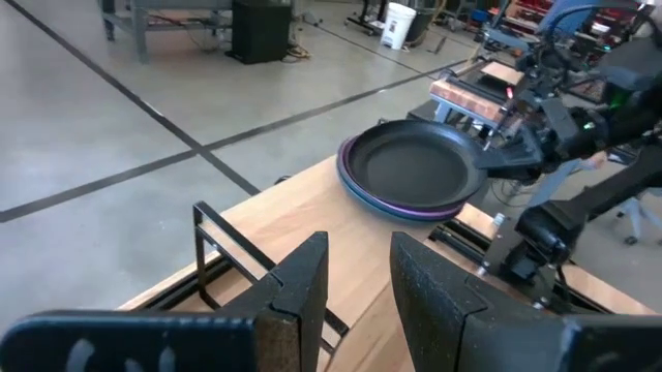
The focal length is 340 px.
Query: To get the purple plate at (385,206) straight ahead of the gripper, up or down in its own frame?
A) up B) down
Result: B
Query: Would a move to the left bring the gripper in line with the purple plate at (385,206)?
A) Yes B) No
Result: B
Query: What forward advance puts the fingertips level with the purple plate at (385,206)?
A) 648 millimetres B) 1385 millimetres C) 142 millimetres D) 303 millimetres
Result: D
